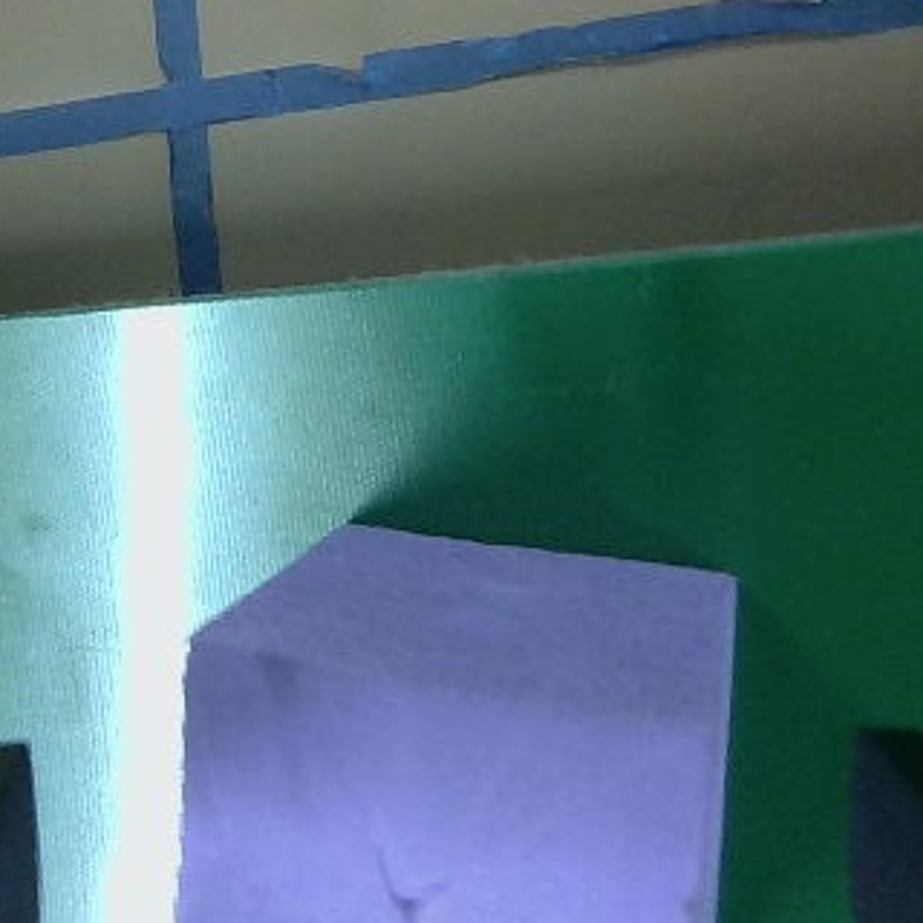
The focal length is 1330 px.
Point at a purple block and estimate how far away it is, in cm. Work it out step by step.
Location: (460, 742)
Edge pixels: (185, 747), (721, 767)
Size in pixels = sqrt((721 - 185)^2 + (767 - 747)^2) = 536 px
Physical size ≈ 6.0 cm
Distance = focal length * physical size / size in pixels = 1330 * 6.0 / 536 = 14.9 cm
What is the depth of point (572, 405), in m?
0.196
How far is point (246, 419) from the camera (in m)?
0.213
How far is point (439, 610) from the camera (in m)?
0.171
